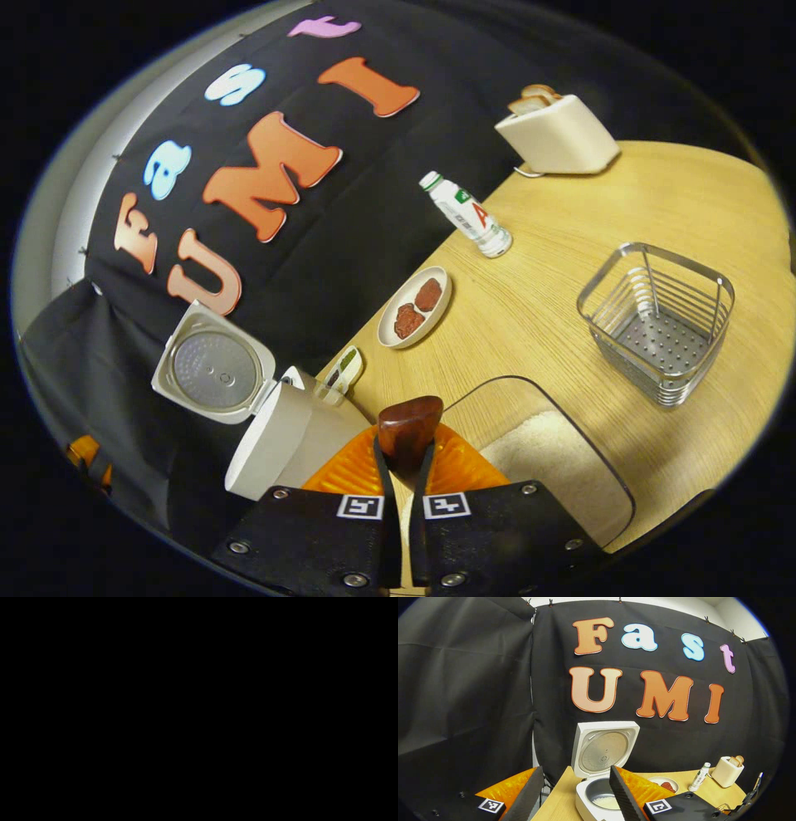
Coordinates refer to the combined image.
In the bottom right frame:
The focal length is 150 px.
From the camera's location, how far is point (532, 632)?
2.851ft

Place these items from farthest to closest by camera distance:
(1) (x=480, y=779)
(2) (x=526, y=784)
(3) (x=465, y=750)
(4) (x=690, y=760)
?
1. (4) (x=690, y=760)
2. (1) (x=480, y=779)
3. (3) (x=465, y=750)
4. (2) (x=526, y=784)

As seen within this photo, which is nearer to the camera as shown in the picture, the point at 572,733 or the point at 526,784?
the point at 526,784

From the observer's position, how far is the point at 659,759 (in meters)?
0.83

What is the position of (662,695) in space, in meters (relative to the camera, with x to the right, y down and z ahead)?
(0.409, -0.098, 0.808)

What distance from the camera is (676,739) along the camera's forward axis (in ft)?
2.65

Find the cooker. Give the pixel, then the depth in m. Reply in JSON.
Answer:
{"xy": [603, 811], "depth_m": 0.307}

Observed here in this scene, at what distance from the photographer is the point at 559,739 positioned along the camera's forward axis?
38.41 inches

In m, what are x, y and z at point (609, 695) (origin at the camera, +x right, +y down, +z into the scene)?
(0.077, -0.095, 0.861)

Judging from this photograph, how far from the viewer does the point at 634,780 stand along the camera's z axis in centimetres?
11.4

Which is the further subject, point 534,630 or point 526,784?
point 534,630

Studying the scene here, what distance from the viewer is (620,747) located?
0.49 meters

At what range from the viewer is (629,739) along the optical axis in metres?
0.49

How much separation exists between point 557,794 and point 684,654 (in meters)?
1.17

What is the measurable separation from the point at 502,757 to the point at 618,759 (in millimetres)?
620

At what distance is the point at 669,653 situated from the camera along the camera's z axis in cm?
77.9

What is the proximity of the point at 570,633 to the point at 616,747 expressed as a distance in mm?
889

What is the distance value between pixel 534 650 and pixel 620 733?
880mm
